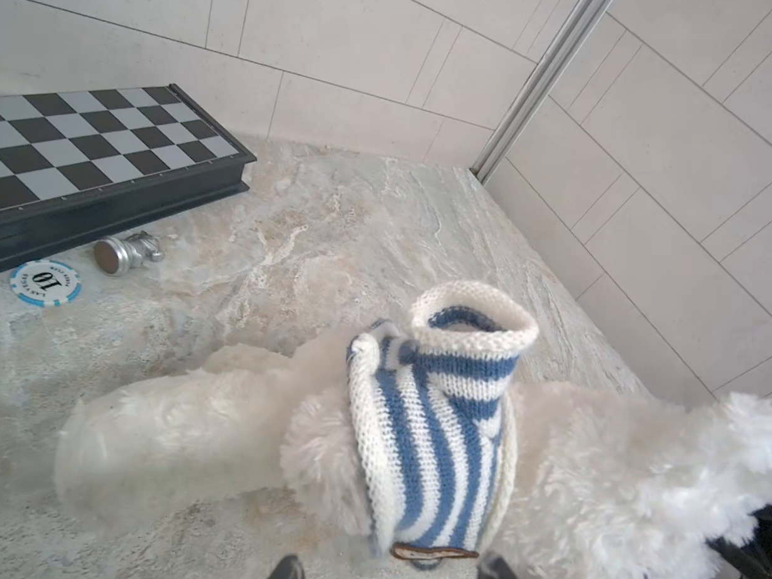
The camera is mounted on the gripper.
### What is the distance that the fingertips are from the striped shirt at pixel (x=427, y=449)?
0.06 meters

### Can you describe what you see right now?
I see a white fluffy thing wearing a blue and white striped knit garment on a stone-patterned surface, with a checkered board, a small silver piece and a round token near a tiled wall.

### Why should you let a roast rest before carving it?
Resting lets the juices settle back into the meat, so less runs out when you cut it.

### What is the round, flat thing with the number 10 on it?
It's a poker chip.

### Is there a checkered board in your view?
Yes, there is.

